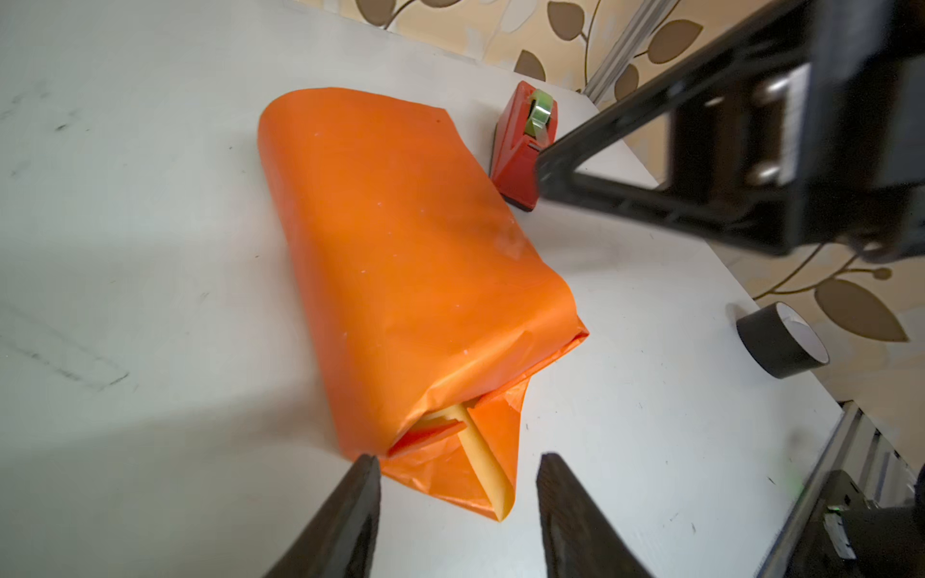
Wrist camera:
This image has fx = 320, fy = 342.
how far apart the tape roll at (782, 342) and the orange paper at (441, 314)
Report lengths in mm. approx 505mm
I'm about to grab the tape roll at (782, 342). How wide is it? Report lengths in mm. Somewhere near 87mm.
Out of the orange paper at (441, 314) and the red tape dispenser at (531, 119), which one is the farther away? The red tape dispenser sits farther back.
